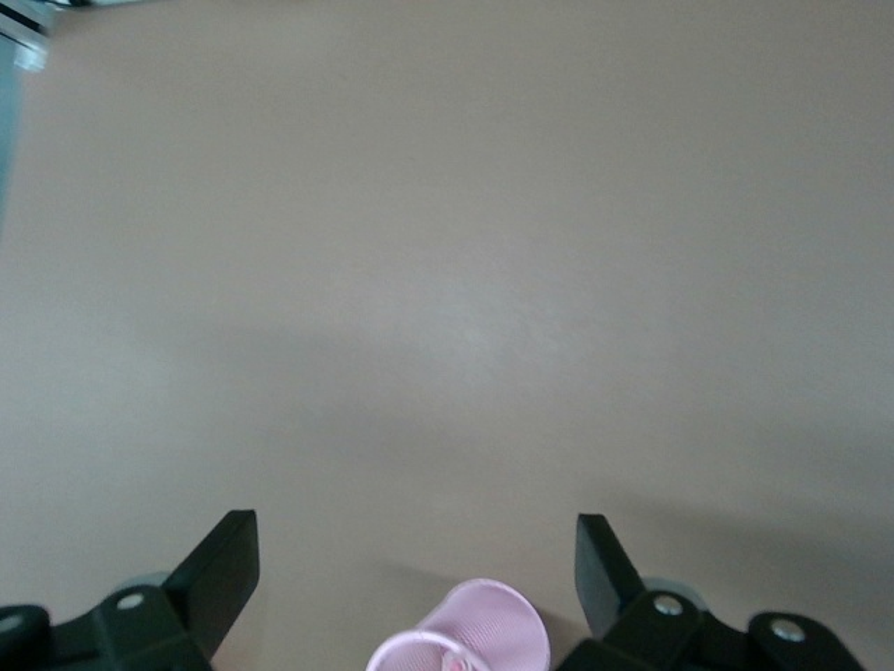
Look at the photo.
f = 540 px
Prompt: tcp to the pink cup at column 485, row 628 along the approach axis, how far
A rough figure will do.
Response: 15 cm.

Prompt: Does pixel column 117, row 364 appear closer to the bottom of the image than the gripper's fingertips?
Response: No.

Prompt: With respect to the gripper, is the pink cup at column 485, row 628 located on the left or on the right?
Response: Right.

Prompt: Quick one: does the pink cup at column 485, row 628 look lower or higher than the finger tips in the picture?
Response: Lower.

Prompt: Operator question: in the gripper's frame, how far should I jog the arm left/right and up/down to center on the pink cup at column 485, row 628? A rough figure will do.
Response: Right 3 cm, down 12 cm.

